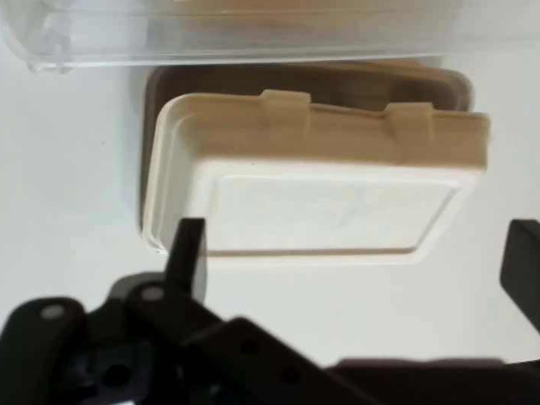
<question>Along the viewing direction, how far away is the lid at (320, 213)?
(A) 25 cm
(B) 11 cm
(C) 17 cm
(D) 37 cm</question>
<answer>(D)</answer>
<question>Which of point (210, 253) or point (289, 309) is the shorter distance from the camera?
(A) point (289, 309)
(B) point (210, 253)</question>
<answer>(B)</answer>
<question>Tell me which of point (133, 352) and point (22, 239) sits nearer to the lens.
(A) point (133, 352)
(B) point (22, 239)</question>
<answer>(A)</answer>
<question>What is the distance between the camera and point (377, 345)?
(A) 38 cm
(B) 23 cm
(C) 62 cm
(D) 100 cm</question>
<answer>(C)</answer>
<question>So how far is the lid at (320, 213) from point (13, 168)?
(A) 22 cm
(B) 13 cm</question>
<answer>(A)</answer>
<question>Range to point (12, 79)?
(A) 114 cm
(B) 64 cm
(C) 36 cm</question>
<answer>(C)</answer>
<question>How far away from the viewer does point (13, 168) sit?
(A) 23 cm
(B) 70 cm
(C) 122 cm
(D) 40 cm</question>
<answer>(D)</answer>
